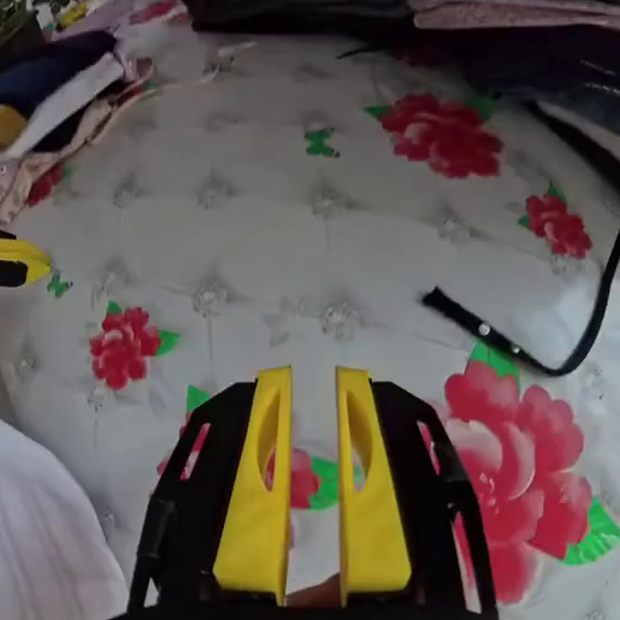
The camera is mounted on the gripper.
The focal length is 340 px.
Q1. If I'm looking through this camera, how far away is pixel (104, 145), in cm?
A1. Estimated at 34.2 centimeters.

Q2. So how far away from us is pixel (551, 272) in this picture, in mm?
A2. 247 millimeters.

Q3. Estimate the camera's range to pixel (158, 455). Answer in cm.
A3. Approximately 21.8 centimeters.

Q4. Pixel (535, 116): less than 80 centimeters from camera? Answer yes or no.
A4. Yes

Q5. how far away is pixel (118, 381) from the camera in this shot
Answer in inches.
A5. Its depth is about 9.5 inches.

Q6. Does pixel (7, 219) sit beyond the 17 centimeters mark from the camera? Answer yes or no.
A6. Yes

